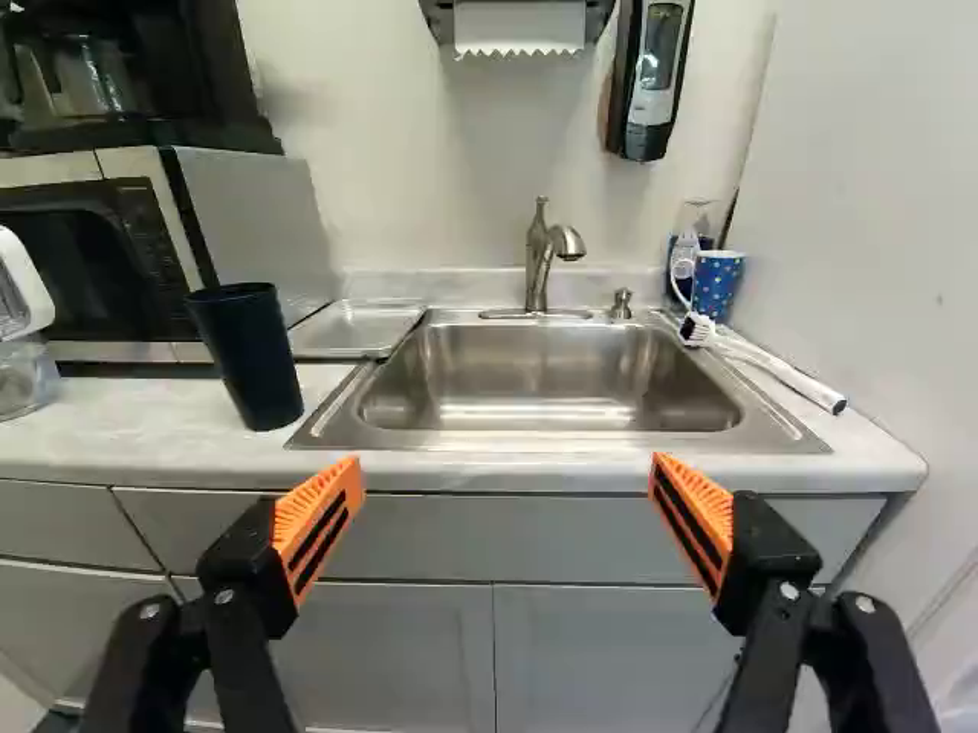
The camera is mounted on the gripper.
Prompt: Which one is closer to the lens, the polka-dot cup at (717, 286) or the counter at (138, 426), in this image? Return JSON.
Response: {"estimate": "counter"}

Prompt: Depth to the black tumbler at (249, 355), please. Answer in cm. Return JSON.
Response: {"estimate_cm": 40.8}

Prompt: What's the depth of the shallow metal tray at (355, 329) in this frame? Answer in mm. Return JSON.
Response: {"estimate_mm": 788}

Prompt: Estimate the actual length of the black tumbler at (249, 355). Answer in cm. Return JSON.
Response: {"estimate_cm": 18.3}

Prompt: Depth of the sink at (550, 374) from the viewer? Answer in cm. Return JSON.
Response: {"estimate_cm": 84.0}

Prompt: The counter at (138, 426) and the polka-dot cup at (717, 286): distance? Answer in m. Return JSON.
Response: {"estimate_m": 0.979}

